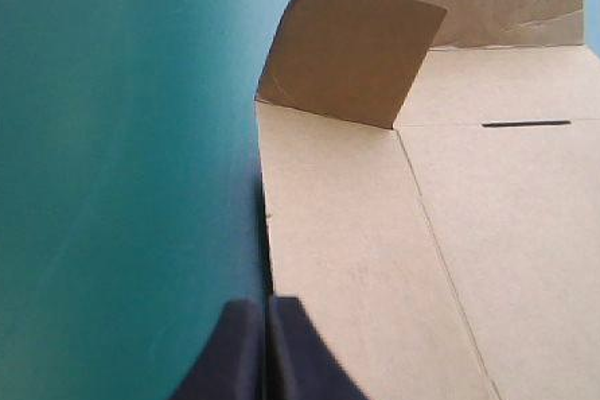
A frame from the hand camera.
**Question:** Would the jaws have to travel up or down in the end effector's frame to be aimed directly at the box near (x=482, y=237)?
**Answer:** Go down.

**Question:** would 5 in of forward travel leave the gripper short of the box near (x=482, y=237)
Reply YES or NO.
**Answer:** YES

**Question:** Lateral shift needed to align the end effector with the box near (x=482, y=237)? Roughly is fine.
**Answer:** Just about 0.12 m right.

